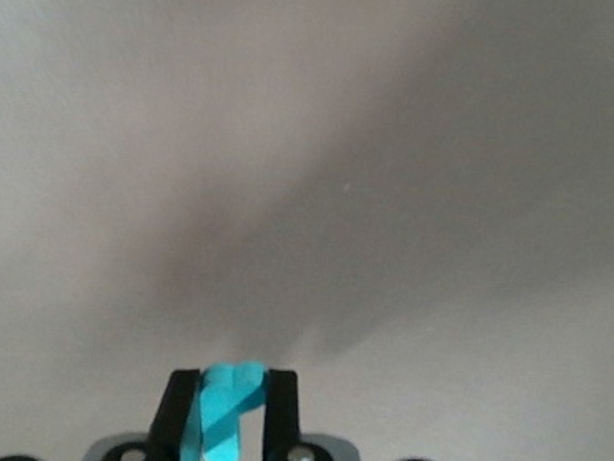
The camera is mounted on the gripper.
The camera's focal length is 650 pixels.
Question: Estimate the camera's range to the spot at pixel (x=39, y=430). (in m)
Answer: About 0.189 m.

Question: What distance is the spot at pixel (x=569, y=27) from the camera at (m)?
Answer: It's about 0.163 m away.

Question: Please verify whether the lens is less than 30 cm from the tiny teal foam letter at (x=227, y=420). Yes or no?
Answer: yes

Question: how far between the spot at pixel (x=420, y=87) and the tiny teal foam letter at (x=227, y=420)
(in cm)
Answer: Looks like 9.5 cm.

